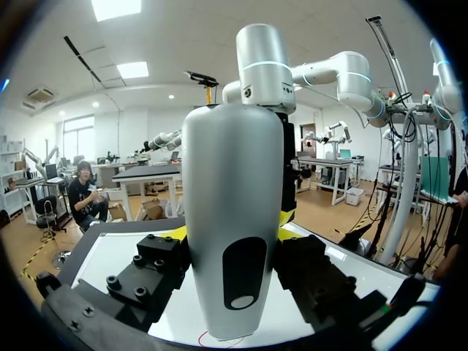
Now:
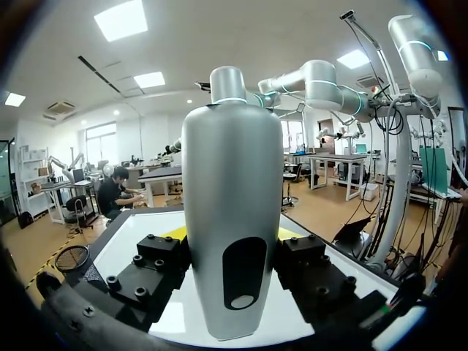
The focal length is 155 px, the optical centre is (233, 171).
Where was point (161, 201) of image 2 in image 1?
[137, 203]
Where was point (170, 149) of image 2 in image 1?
[149, 145]
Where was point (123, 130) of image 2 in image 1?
[101, 124]
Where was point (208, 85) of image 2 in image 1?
[198, 75]
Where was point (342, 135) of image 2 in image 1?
[328, 140]
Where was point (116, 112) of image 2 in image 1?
[95, 104]
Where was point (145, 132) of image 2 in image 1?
[123, 127]
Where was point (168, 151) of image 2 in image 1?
[147, 148]
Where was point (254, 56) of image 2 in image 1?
hidden
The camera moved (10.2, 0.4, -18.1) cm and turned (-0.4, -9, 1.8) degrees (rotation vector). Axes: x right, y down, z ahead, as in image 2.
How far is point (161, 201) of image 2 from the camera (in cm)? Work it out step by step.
Same point in image 1: (137, 203)
Lens distortion: too large to triangulate
Estimated depth ~ 311.5 cm
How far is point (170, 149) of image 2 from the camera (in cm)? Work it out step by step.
Same point in image 1: (149, 145)
Lens distortion: too large to triangulate
Estimated depth ~ 180.0 cm
